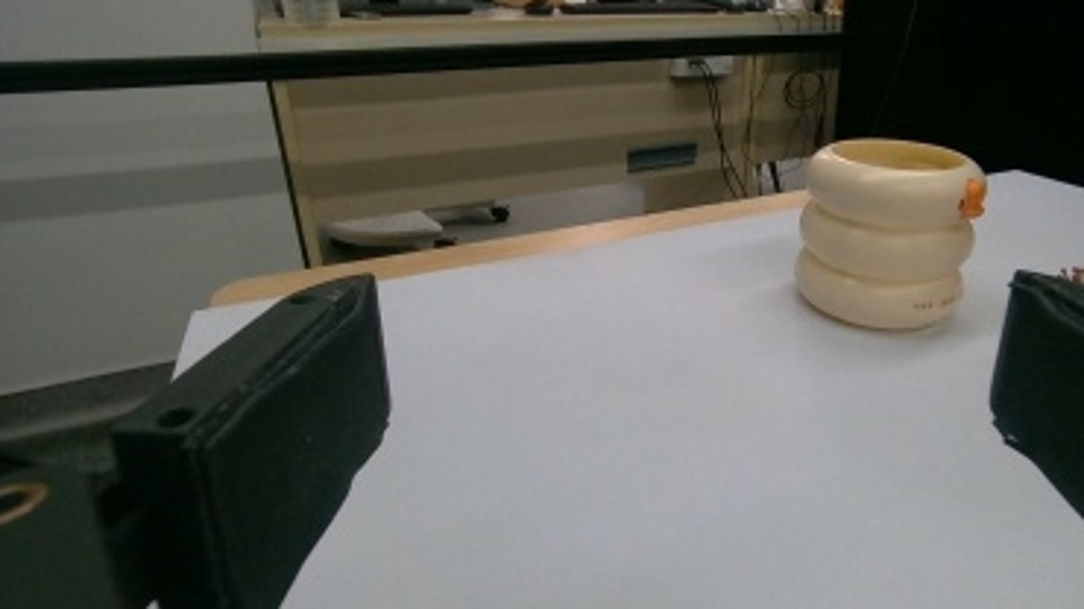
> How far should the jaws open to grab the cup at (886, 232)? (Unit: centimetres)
Something like 9.8 centimetres.
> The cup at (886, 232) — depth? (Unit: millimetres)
Around 360 millimetres.
